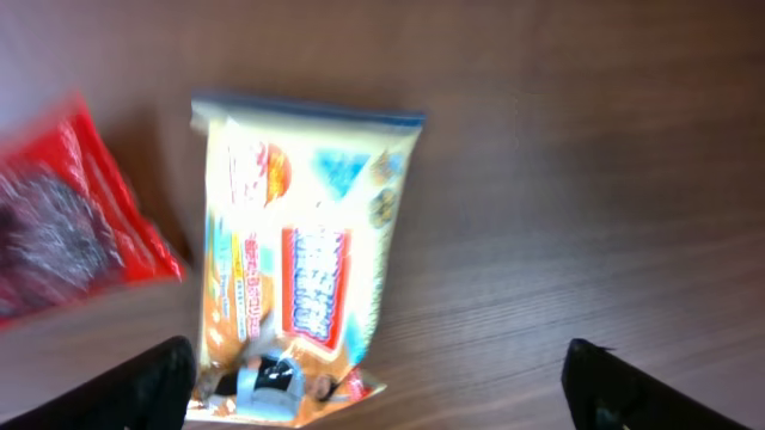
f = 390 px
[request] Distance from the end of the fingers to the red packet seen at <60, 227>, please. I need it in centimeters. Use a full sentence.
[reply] The separation between the fingertips and the red packet seen at <60, 227> measures 19.7 cm.
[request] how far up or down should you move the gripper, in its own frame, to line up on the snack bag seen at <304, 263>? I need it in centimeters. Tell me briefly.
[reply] Shift 5.0 cm down.
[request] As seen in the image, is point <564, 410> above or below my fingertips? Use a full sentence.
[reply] Point <564, 410> appears below the fingertips in the image.
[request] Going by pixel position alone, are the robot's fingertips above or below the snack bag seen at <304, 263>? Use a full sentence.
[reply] In the picture, the robot's fingertips are below the snack bag seen at <304, 263>.
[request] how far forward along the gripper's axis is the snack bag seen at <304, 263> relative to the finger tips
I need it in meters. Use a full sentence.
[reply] The gripper's remaining advance to be level with the snack bag seen at <304, 263> is 0.123 m.
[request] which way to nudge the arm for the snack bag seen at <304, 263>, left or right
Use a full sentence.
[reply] Measured against the claw, the snack bag seen at <304, 263> lies left.
